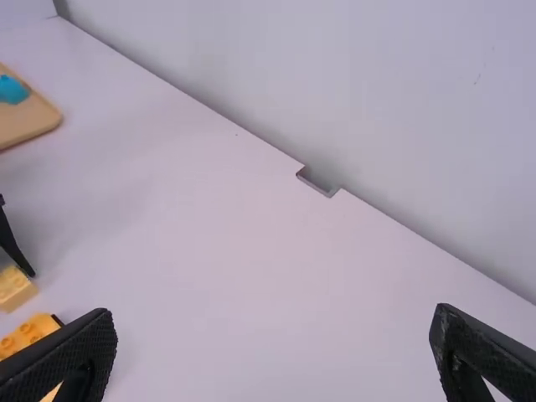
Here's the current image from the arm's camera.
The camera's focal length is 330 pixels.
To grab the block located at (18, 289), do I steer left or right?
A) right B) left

B

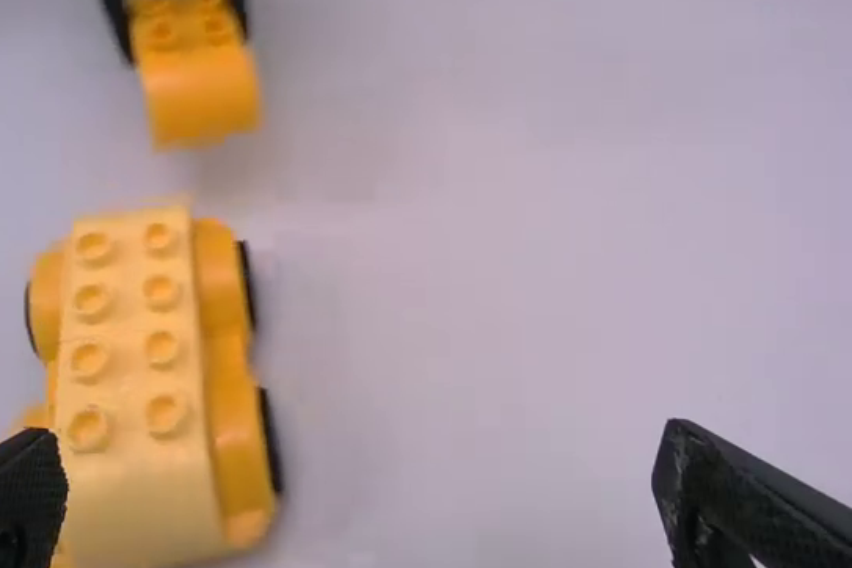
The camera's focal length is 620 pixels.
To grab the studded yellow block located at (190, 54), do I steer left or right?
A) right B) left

B

